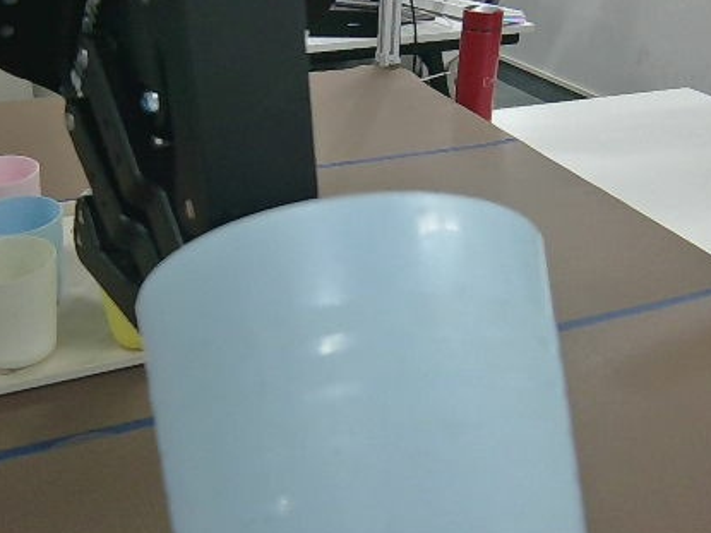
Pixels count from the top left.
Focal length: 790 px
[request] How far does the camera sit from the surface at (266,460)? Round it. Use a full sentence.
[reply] The camera is separated from the surface at (266,460) by 5 in.
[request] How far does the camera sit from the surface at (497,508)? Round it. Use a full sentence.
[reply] The camera is separated from the surface at (497,508) by 5 in.
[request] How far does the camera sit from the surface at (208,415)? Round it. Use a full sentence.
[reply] The camera is separated from the surface at (208,415) by 5 in.
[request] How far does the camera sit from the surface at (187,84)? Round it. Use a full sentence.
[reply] The camera is separated from the surface at (187,84) by 7 in.
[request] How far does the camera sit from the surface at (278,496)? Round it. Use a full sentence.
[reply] The camera is separated from the surface at (278,496) by 5 in.
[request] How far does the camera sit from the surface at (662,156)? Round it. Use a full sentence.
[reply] The camera is separated from the surface at (662,156) by 52 in.
